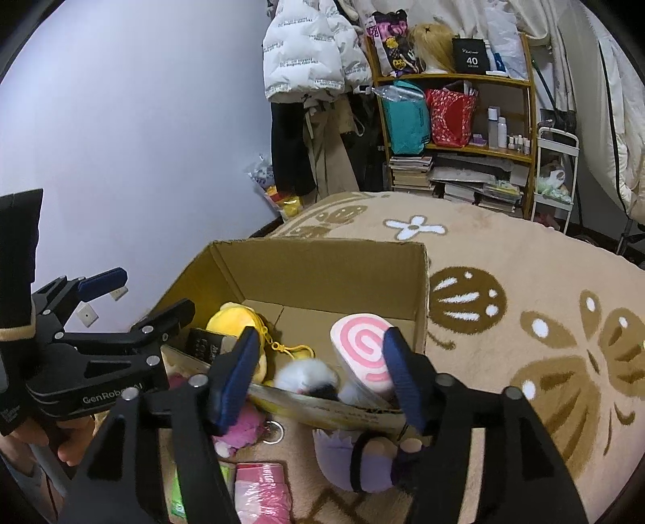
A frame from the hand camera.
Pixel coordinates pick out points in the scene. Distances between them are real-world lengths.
The point at (x=388, y=169) and the point at (x=461, y=245) are 86.0 cm apart.
From the viewpoint of this photo, the point at (x=461, y=245) is 34.7 cm away.
The actual distance between the point at (x=504, y=261) and the point at (x=433, y=113) is close to 83.5 cm.
Measured from the camera, the point at (x=175, y=352) is 16.9 cm away.
Between the point at (x=229, y=342) and the point at (x=433, y=113), the more distant from the lens is the point at (x=433, y=113).
